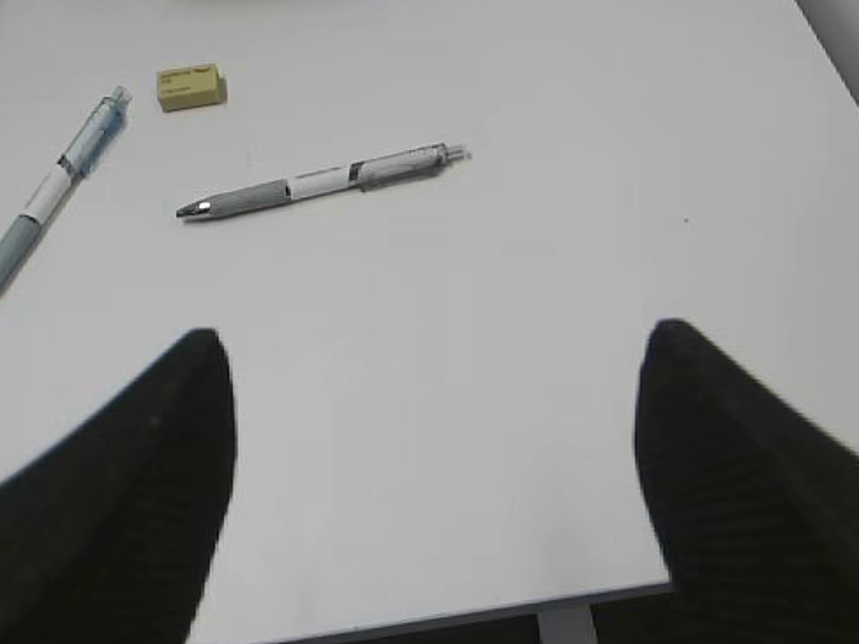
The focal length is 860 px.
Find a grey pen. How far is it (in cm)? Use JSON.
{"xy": [418, 163], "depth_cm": 43.2}
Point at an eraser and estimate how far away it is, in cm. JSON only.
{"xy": [194, 85], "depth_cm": 46.4}
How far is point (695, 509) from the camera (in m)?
0.10
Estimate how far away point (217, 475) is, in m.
0.11
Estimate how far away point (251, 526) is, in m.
0.33
